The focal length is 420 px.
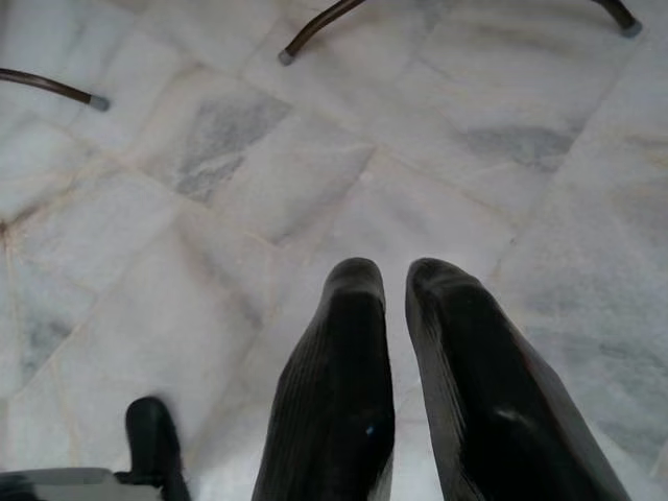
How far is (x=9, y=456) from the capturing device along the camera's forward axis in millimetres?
684

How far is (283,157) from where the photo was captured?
2.530ft

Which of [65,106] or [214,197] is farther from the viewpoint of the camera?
[65,106]

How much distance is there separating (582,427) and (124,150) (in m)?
0.91

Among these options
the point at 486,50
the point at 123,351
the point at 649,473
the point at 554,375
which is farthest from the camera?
the point at 486,50

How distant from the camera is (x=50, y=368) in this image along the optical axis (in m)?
0.71

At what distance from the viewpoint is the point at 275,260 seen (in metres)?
0.72

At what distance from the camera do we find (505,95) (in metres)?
0.78

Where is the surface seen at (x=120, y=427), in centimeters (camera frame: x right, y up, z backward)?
(-34.4, -29.0, -67.2)

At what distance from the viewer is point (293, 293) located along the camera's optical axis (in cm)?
69.9

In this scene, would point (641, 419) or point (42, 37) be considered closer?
point (641, 419)

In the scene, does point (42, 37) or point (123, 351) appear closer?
point (123, 351)

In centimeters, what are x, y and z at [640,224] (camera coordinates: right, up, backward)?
(49.6, 3.7, -67.4)

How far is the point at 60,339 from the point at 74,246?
0.550 feet

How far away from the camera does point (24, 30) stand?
92.1 centimetres

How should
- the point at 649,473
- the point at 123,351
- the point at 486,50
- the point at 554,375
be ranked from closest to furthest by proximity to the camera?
the point at 554,375, the point at 649,473, the point at 123,351, the point at 486,50

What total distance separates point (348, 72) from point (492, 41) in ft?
0.98

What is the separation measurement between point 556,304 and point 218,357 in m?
0.55

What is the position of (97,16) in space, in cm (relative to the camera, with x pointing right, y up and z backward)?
(-51.8, 50.7, -91.2)

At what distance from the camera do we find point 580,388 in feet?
2.06

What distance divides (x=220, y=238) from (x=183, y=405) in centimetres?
28.1

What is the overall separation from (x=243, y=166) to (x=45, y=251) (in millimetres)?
401

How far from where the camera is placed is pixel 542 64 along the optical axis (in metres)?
0.81
